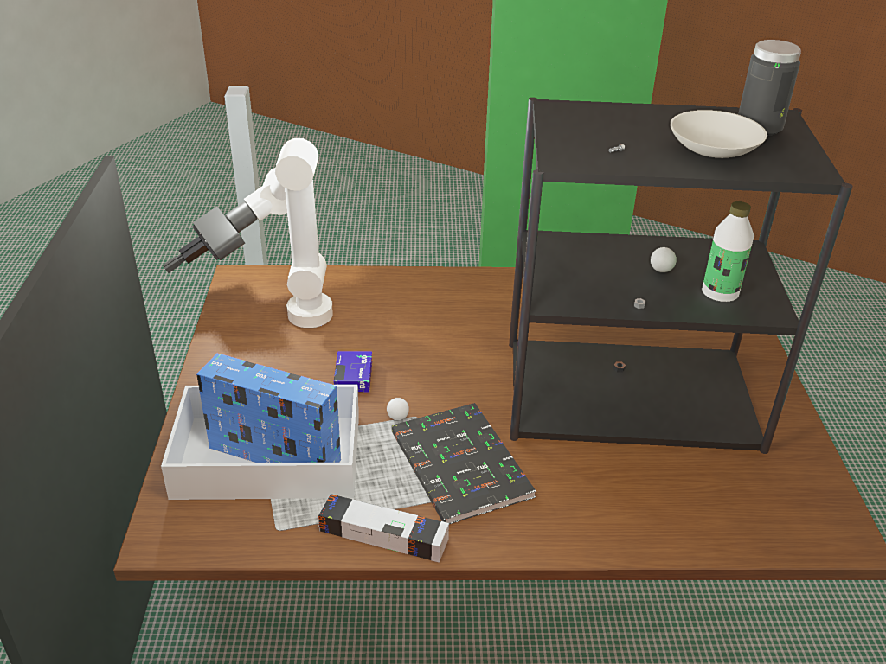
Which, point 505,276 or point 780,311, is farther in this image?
point 505,276

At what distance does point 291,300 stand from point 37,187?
8.139ft

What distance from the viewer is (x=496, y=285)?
2.027 meters

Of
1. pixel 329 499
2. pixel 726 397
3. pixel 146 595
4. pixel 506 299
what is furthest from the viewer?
pixel 146 595

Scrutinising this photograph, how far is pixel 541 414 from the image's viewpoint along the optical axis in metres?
1.660

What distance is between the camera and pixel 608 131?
4.735 ft

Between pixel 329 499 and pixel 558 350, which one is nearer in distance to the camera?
pixel 329 499

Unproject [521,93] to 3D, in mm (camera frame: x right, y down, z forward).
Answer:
(217, -659, 2541)

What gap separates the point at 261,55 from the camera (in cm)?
434.1

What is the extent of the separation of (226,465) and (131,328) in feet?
2.381

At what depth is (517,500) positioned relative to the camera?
1.501 m

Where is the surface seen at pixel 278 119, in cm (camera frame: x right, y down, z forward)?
(-80.7, -104.0, 449.6)

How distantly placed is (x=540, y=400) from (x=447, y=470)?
0.253 m

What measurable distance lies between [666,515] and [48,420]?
1.061 metres

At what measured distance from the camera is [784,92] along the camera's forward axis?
139.9 cm

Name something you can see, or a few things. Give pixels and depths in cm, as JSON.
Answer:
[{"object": "box", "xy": [384, 527], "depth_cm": 140.3}, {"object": "ball", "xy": [663, 259], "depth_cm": 155.7}]

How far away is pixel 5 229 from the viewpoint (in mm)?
3589

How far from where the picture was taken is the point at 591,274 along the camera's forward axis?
157.5 centimetres
